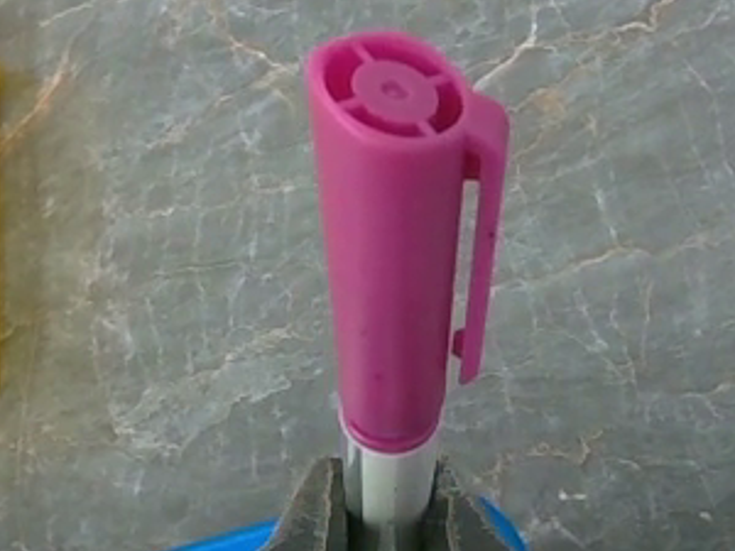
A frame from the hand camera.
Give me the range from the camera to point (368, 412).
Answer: 9.5 cm
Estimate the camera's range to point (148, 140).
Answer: 48.7 cm
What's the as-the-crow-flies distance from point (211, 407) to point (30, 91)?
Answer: 24.6 cm
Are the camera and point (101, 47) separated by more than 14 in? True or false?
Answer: true
